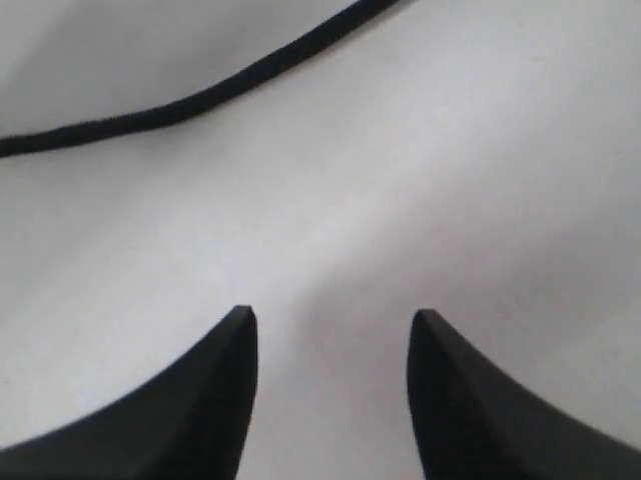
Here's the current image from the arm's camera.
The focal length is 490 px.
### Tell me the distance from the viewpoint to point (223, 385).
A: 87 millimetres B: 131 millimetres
A

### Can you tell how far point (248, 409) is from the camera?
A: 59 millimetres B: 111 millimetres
B

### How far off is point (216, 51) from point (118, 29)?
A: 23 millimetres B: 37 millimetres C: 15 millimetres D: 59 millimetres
B

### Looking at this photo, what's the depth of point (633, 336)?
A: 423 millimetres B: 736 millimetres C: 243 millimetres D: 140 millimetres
D

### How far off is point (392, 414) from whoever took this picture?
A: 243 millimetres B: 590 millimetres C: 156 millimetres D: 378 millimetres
C

